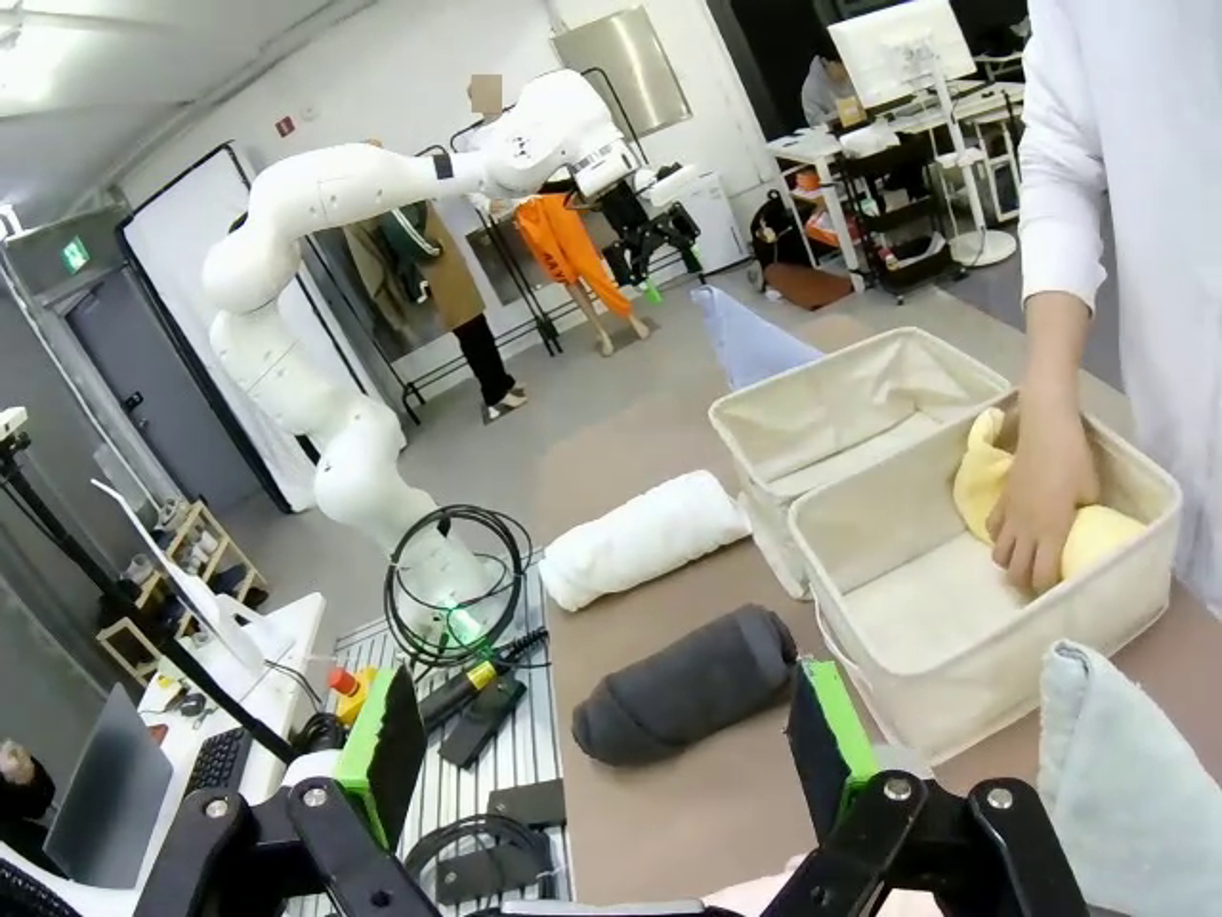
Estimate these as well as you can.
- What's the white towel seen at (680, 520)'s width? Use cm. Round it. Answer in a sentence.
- The white towel seen at (680, 520) is roughly 9 centimetres across.
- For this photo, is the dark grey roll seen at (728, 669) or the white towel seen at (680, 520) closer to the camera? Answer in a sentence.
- From the camera's viewpoint, the closer of the dark grey roll seen at (728, 669) and the white towel seen at (680, 520) is the dark grey roll.
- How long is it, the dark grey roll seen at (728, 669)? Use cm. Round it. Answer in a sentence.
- Measured end to end, the dark grey roll seen at (728, 669) is approximately 21 centimetres.
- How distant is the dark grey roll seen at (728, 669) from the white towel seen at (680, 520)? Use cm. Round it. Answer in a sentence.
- The segment joining the white towel seen at (680, 520) and the dark grey roll seen at (728, 669) has a length of 23 centimetres.
